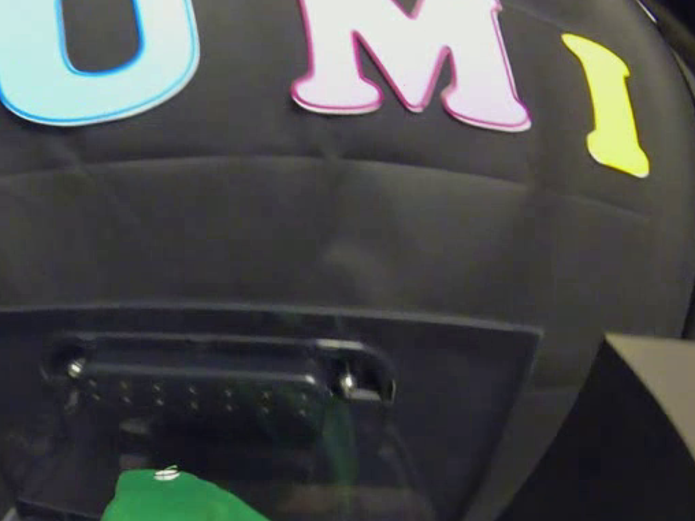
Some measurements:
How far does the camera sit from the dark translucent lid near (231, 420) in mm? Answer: Approx. 226 mm
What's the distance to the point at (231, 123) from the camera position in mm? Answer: Approx. 544 mm
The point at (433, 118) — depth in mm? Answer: Approx. 606 mm
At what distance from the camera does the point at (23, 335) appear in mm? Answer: Approx. 196 mm
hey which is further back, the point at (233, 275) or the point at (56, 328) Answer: The point at (233, 275)
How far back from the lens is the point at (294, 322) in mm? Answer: Approx. 221 mm
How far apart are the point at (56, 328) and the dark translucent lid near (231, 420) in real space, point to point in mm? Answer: Approx. 115 mm
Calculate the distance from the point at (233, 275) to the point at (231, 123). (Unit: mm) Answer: Approx. 232 mm
